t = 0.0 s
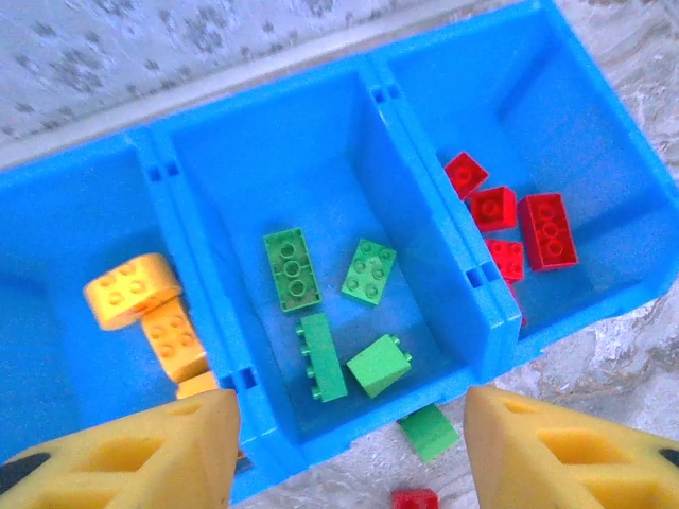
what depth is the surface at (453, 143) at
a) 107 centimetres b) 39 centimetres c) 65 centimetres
b) 39 centimetres

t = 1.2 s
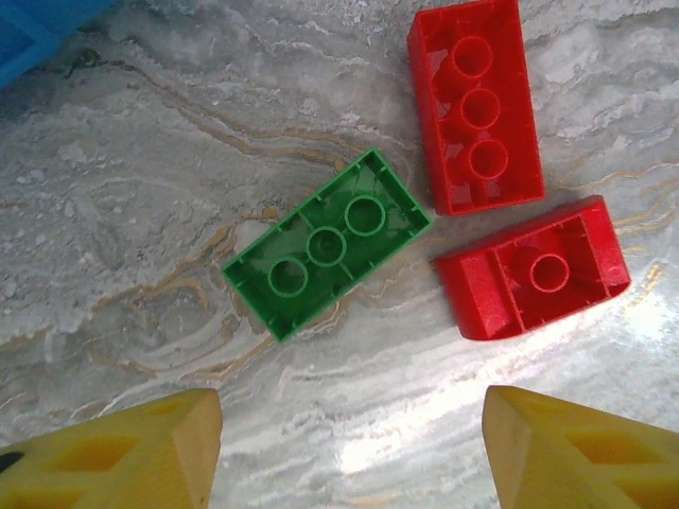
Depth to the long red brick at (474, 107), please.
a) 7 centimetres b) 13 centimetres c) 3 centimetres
b) 13 centimetres

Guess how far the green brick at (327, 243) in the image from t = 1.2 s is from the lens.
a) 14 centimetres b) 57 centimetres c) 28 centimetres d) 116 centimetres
a) 14 centimetres

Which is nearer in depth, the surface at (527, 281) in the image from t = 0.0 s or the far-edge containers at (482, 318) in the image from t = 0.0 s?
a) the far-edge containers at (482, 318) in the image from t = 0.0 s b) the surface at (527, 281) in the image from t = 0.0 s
a) the far-edge containers at (482, 318) in the image from t = 0.0 s

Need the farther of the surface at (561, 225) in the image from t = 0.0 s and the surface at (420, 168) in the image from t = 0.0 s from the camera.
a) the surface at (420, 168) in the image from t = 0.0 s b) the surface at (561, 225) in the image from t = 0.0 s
b) the surface at (561, 225) in the image from t = 0.0 s

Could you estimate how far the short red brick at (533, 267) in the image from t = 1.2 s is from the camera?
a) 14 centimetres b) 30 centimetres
a) 14 centimetres

